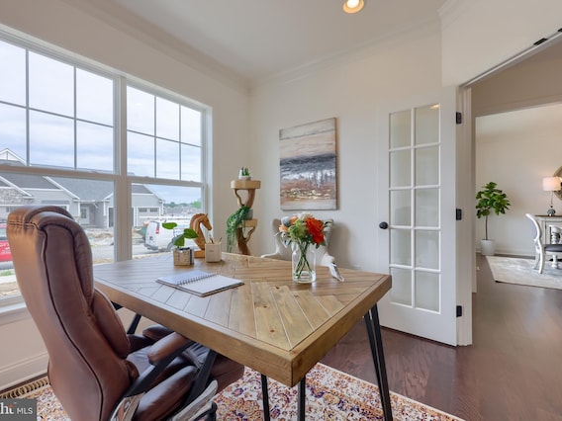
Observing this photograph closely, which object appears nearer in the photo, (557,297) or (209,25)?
(209,25)

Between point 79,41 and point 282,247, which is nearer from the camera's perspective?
point 79,41

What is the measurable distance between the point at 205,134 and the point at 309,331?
9.27ft

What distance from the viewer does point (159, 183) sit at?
8.71ft

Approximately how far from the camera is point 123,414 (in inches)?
29.7

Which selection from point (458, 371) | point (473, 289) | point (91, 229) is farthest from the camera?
point (473, 289)

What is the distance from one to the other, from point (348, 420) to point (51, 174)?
2581 mm

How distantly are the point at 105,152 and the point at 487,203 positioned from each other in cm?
710

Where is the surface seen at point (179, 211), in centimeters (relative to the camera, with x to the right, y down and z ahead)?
(-110, 2, 286)

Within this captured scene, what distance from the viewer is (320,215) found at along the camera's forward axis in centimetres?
298

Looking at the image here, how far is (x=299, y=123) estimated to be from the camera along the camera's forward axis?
3085mm

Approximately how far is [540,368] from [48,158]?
12.8 ft

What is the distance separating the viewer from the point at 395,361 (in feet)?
6.38

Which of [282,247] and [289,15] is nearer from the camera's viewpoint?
[289,15]

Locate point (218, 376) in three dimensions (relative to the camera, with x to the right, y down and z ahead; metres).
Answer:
(-0.24, 0.64, 1.01)

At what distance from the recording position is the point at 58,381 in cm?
88

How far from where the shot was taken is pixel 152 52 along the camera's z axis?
8.09ft

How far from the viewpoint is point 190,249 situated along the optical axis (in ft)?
5.41

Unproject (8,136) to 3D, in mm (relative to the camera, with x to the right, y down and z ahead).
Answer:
(-1868, -505, 1816)

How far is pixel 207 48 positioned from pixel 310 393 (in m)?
3.18

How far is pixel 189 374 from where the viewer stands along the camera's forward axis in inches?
38.5

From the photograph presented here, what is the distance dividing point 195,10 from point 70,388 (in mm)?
2597

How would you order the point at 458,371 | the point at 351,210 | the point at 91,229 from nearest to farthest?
the point at 458,371
the point at 91,229
the point at 351,210
